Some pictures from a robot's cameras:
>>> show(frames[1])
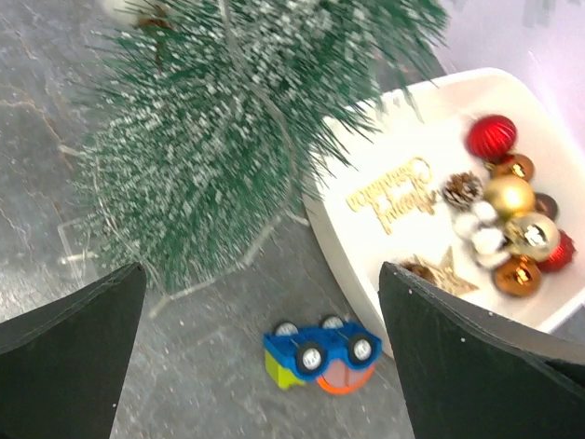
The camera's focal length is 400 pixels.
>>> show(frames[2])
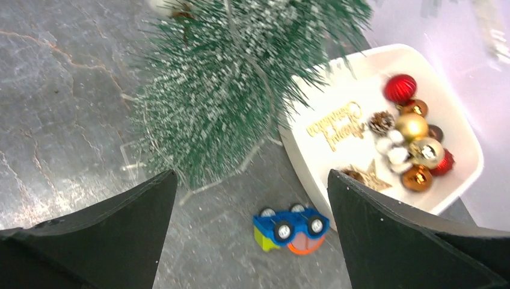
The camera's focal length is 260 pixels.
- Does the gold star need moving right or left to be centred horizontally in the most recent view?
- left
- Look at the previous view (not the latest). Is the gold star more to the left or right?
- right
